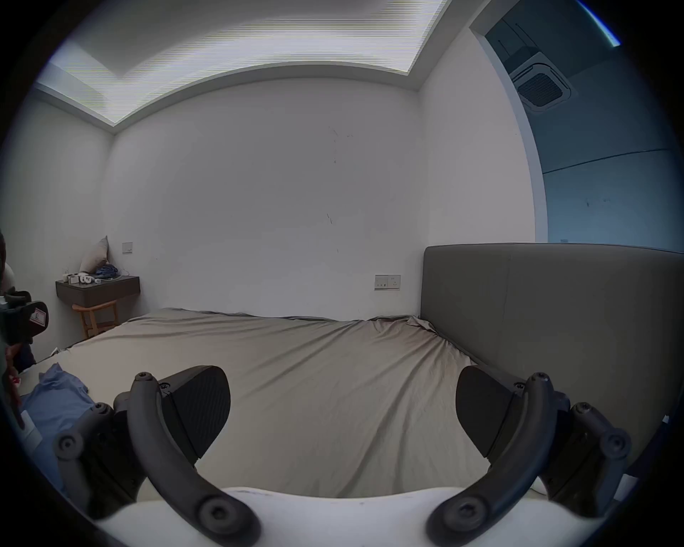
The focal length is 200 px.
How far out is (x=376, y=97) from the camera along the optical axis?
116.2 centimetres

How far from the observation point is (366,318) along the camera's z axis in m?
1.34

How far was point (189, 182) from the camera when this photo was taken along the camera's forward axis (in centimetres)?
112.5

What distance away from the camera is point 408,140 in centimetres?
122.1

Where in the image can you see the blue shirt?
(56,403)

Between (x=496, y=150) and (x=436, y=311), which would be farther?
(x=436, y=311)

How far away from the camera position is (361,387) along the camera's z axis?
60.7cm

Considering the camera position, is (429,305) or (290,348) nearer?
(290,348)

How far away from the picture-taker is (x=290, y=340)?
957 millimetres

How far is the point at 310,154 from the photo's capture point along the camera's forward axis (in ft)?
3.90

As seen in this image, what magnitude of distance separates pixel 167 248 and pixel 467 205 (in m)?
2.01

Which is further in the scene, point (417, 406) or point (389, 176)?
point (389, 176)

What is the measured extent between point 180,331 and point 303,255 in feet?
2.89

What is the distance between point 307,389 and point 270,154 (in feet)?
4.50

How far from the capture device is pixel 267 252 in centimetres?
124.0

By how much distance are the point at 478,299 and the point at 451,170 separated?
0.79 meters

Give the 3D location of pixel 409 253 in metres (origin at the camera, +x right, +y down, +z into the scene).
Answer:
(0.460, -0.142, 1.317)

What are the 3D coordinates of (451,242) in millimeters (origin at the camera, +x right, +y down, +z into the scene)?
(649, -185, 1076)
